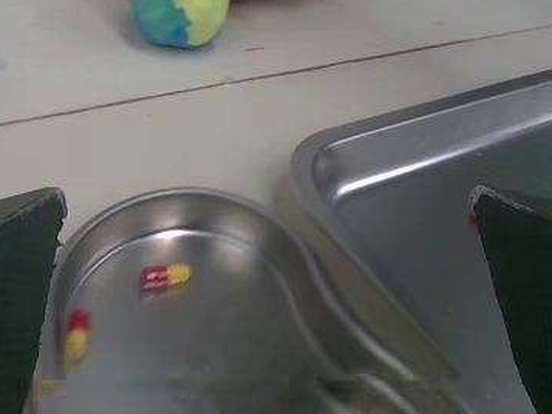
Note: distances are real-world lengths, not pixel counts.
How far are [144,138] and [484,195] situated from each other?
0.247 metres

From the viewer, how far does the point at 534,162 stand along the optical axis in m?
0.377

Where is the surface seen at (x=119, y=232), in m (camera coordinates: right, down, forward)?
(-0.066, 0.011, 0.254)

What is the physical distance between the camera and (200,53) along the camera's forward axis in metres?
0.399

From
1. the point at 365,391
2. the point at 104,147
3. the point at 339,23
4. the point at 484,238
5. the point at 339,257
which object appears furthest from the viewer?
the point at 339,23

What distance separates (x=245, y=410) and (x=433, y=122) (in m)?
0.212

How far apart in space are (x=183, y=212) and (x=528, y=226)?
7.72 inches

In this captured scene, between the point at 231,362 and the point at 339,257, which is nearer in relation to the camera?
the point at 231,362

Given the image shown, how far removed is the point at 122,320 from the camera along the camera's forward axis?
237mm

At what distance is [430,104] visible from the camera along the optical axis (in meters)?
0.368

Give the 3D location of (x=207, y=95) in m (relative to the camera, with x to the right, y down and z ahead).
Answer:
(-0.041, -0.067, 0.363)

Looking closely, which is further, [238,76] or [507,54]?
[507,54]

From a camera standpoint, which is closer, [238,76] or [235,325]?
[235,325]

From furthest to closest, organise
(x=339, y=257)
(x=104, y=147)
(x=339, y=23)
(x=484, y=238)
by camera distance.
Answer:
(x=339, y=23), (x=104, y=147), (x=339, y=257), (x=484, y=238)

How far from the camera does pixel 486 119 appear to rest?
0.386m

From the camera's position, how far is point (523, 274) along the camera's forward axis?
9.1cm

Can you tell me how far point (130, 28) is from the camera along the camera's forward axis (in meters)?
0.407

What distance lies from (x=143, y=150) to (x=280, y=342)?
0.128m

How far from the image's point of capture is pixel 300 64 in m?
0.412

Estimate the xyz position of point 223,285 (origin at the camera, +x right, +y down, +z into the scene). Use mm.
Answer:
(-22, 33, 257)

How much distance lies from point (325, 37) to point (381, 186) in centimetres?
16.6

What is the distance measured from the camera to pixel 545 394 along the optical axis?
0.087 meters

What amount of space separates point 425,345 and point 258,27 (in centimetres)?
28.7
